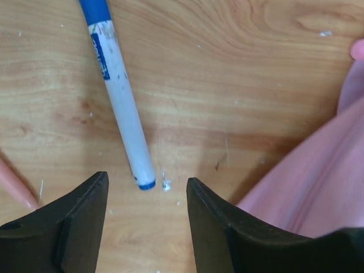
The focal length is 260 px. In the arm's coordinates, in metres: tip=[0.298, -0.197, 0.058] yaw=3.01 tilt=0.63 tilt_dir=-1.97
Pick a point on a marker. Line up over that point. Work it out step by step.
Marker: at (125, 116)
Going straight down, the gripper lands at: (137, 163)
Offset right in the picture: about -0.008 m
Offset up in the picture: about 0.032 m
Picture right, in the arm's axes = (cos(yaw), sin(yaw)) = (cos(3.01), sin(3.01)) = (-0.991, 0.131)
Picture up, in the arm's axes = (-sin(yaw), cos(yaw)) = (-0.131, -0.991)
Move = offset right * picture right + offset up * picture up = -0.008 * (-0.991, 0.131) + 0.032 * (-0.131, -0.991) = (0.004, -0.033) m
Target = tip + move = (0.298, -0.197) + (0.004, -0.033) = (0.302, -0.230) m
Length of the move = sqrt(0.004^2 + (-0.033)^2) = 0.033 m
Lined up to begin with (within 0.02 m)? 0.033 >= 0.02, so no
